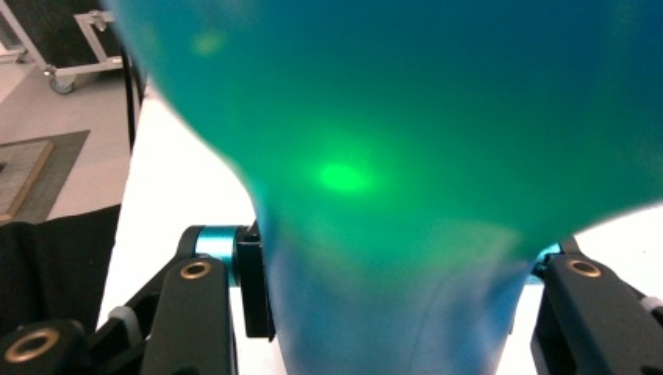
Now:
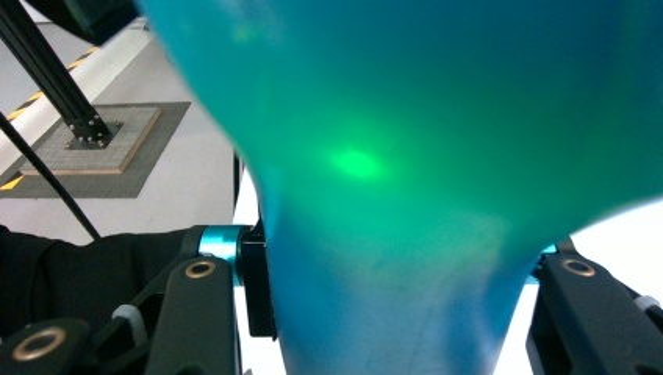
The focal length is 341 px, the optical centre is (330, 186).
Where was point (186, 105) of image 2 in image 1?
[85, 134]
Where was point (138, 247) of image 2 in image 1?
[25, 230]
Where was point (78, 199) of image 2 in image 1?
out of view
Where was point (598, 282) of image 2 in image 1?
on the gripper
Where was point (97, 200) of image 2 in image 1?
out of view
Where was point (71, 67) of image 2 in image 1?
out of view
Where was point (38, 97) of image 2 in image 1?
out of view
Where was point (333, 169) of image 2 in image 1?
moved
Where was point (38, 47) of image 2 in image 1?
out of view
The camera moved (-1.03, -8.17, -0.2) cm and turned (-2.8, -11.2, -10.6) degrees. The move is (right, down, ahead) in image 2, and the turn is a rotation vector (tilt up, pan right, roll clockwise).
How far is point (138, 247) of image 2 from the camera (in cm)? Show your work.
Match in image 1: (25, 230)
Lens distortion: small
With the camera's turn undone = (25, 230) rotated by (2.8, 11.2, 10.6) degrees = (127, 165)
Shift in y = 165 − 247 = -82 px
Pixels from centre = 165 − 186 = -21 px
Depth = (focal length × move down − pixels from centre × move ahead) ÷ shift = (341 × (-8.17) − (-21) × (-0.2)) ÷ (-82) = (-2785.97 − 4.2) ÷ (-82) = -2790.17 ÷ (-82) = 34.0 cm
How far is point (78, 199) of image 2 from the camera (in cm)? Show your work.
Match in image 1: out of view, so can't triangulate
Estimated depth ≈ 128.2 cm
